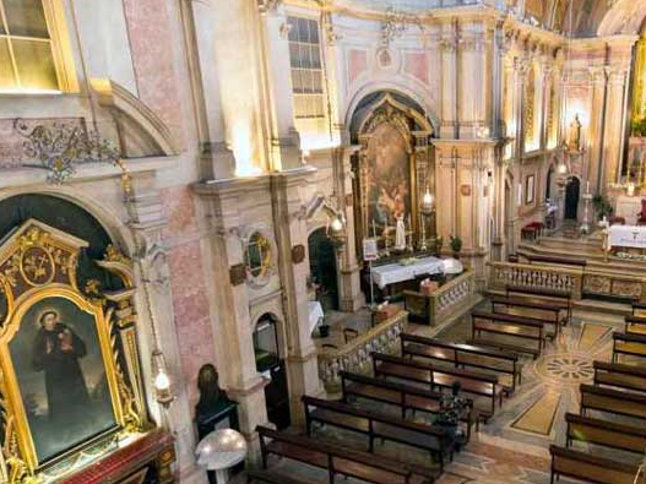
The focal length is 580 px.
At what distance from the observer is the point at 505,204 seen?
21.0m

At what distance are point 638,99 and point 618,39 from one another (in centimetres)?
291

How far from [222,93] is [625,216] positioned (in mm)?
20433

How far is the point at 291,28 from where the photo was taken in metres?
14.1

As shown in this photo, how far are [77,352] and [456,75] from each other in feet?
44.4

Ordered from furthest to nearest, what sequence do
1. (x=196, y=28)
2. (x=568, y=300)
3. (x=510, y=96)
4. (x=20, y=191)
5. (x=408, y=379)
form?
(x=510, y=96)
(x=568, y=300)
(x=408, y=379)
(x=196, y=28)
(x=20, y=191)

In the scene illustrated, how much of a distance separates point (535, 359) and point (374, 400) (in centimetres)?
458

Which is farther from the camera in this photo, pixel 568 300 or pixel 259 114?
pixel 568 300

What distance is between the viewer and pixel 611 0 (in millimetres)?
24036

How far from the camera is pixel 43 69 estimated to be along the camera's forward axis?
765 cm

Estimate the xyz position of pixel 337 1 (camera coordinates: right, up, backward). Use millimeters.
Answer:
(457, 5927, -14918)

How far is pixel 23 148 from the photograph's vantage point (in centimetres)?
725

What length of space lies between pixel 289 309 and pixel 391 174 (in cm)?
786

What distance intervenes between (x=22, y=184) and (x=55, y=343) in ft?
6.69

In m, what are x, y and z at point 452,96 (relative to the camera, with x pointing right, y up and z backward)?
(4.02, 4.43, -17.64)

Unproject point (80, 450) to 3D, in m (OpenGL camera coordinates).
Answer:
(-3.18, -2.80, -8.11)

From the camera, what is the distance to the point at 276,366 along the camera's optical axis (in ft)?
36.6

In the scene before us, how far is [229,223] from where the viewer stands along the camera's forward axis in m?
9.39

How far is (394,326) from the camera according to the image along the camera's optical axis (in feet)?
46.7

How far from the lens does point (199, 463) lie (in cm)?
837

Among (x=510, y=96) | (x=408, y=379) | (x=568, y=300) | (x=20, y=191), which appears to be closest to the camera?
(x=20, y=191)

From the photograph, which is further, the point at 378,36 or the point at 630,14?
the point at 630,14

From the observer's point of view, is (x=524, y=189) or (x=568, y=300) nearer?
(x=568, y=300)
